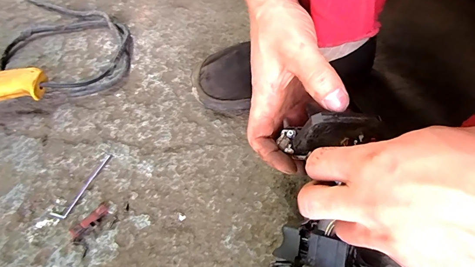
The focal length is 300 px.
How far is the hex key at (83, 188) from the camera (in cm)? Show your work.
Edge pixels: (51, 215), (112, 155)
Actual span: about 9.9 cm
Apparent span = sqrt((112 - 51)^2 + (215 - 155)^2) = 86 px
Distance from the camera = focal length * actual span / apparent span = 300 * 9.9 / 86 = 34.5 cm
